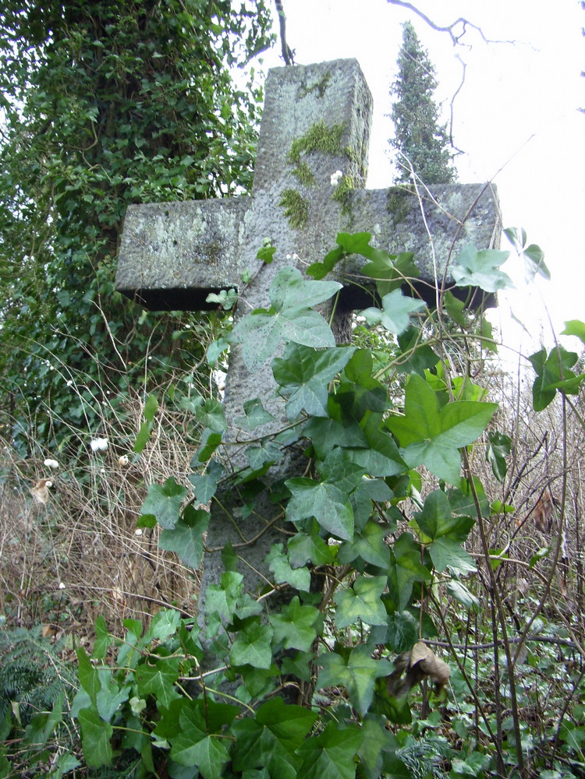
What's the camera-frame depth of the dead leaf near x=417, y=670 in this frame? That's 95.5 centimetres.
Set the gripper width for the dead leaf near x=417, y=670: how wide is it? It measures about 6.0 centimetres.
